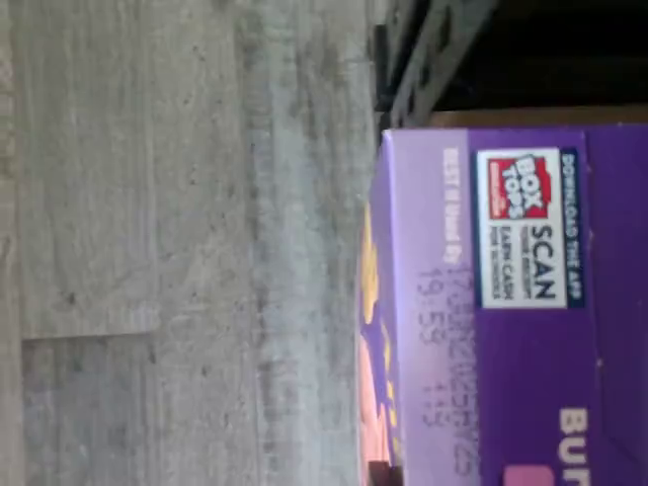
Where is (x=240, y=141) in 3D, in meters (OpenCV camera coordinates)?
(-0.059, -0.072, 0.392)

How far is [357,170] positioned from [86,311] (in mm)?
192

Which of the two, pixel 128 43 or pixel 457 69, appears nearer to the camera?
pixel 457 69

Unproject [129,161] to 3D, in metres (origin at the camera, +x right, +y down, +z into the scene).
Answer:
(-0.129, -0.058, 0.388)

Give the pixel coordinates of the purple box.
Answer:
(528, 304)

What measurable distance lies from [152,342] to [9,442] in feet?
0.34

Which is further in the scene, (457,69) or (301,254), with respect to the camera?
(301,254)

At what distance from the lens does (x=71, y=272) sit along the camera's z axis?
38.3 centimetres

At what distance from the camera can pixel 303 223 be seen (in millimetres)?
390

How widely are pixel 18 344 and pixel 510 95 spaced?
0.32 metres

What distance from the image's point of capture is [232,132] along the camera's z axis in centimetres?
39.2

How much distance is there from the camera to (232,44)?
0.40 metres

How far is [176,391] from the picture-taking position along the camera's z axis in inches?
14.97

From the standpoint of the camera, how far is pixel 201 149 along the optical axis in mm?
390

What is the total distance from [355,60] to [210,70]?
94 mm

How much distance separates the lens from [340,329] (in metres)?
0.39

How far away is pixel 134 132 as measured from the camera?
389mm

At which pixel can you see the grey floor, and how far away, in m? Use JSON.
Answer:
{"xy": [183, 243], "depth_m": 0.386}
